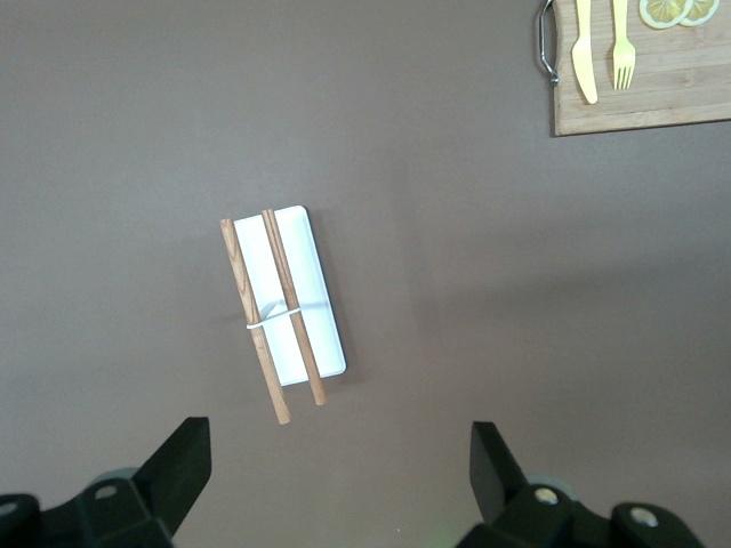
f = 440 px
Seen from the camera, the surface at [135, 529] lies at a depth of 8.9 centimetres.
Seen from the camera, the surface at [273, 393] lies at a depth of 50.1 centimetres.
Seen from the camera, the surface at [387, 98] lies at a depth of 57.0 centimetres.
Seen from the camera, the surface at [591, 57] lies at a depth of 54.3 centimetres.
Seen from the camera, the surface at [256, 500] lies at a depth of 66.9 centimetres.
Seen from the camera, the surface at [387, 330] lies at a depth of 62.1 centimetres.
